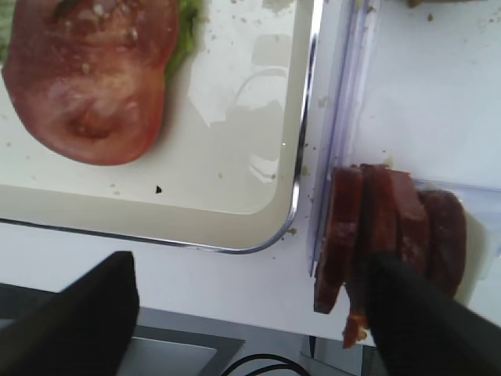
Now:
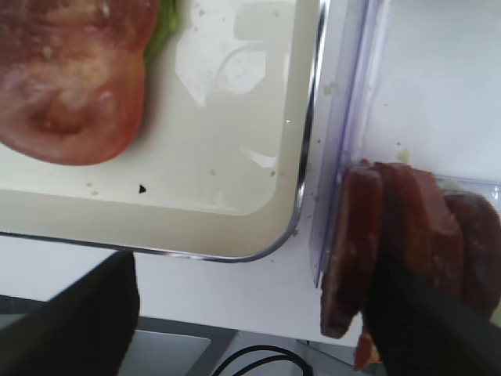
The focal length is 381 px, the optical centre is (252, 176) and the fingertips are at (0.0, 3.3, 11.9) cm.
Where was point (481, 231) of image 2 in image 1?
[445, 218]
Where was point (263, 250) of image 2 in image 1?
[264, 242]
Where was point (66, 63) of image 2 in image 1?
[101, 77]
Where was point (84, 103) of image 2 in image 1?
[114, 111]
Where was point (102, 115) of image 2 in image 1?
[128, 122]
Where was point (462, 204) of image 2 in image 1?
[432, 197]
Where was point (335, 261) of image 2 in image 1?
[324, 242]
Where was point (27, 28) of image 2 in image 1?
[69, 48]
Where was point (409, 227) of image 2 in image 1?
[382, 213]
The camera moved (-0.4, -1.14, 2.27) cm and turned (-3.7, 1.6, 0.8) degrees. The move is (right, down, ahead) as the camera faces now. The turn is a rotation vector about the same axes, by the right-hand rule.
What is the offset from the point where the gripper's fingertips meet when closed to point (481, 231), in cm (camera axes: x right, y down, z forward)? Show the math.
In image 1: (445, 218)
Lens distortion: small
With the camera's turn undone = (445, 218) rotated by (3.7, -1.6, -0.8) degrees = (431, 190)
Parallax in x = 431 − 481 = -50 px
Pixels from centre = 431 − 252 = 179 px
Depth = (focal length × move right − pixels from centre × move ahead) / parallax = (381 × (-0.4) − 179 × 2.27) / (-50) = (-152.4 − 406.33) / (-50) = -558.73 / (-50) = 11.2 cm
Right of the camera = (x − centre x) × depth / focal length = (481 − 252) × 11.2 / 381 = 6.7 cm
Down from the camera = (y − centre y) × depth / focal length = (231 − 176) × 11.2 / 381 = 1.6 cm
From the fingertips = (right, down, depth) − fingertips = (6.7, 1.6, 11.2) − (0.0, 3.3, 11.9) = (6.7, -1.7, -0.7) cm
Would the fingertips close on that exact spot? no
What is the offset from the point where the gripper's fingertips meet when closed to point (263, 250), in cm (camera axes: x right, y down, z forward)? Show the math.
In image 1: (264, 242)
Lens distortion: small
With the camera's turn undone = (264, 242) rotated by (3.7, -1.6, -0.8) degrees = (254, 217)
Parallax in y = 217 − 250 = -33 px
Pixels from centre = 217 − 176 = 41 px
Depth = (focal length × move down − pixels from centre × move ahead) / parallax = (381 × (-1.14) − 41 × 2.27) / (-33) = (-434.34 − 93.07) / (-33) = -527.41 / (-33) = 16.0 cm
Right of the camera = (x − centre x) × depth / focal length = (263 − 252) × 16.0 / 381 = 0.5 cm
Down from the camera = (y − centre y) × depth / focal length = (250 − 176) × 16.0 / 381 = 3.1 cm
From the fingertips = (right, down, depth) − fingertips = (0.5, 3.1, 16.0) − (0.0, 3.3, 11.9) = (0.5, -0.2, 4.1) cm
Would the fingertips close on that exact spot? no
